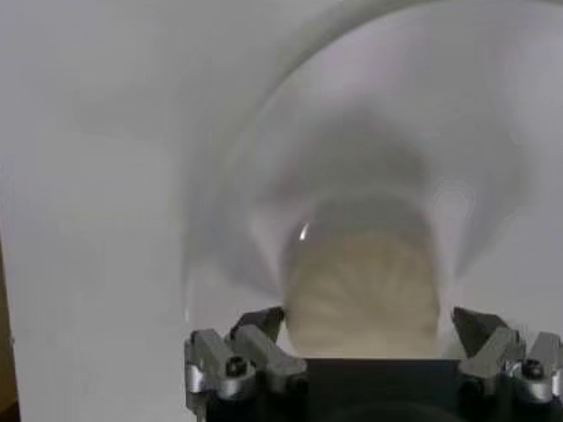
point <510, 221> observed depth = 9.3 in
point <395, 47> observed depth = 8.6 in
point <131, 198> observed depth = 10.1 in
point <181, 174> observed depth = 10.0 in
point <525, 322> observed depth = 9.4 in
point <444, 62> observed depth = 8.7 in
